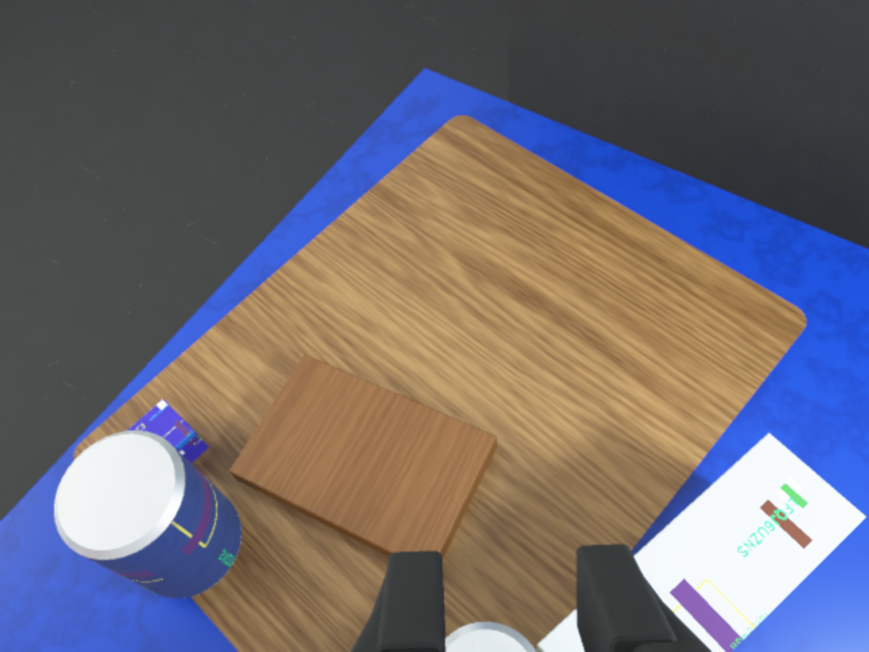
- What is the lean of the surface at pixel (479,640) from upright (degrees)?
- 90°.
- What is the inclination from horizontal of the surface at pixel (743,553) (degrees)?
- 0°.
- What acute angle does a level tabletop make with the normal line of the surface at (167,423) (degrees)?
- 90°.
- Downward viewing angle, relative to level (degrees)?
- 59°.
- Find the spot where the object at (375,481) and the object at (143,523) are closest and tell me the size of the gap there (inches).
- 0.5 inches.
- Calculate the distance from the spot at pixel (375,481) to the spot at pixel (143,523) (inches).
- 5.9 inches.
